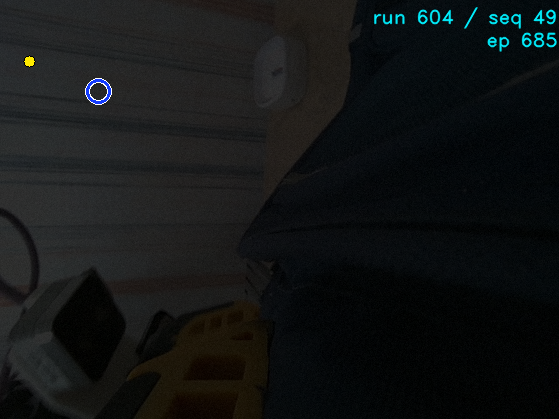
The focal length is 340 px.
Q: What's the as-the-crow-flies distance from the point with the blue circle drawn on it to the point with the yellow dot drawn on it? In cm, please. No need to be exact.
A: 10
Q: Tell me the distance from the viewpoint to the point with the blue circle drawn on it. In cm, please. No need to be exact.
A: 56
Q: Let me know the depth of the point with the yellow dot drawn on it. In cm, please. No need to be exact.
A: 52
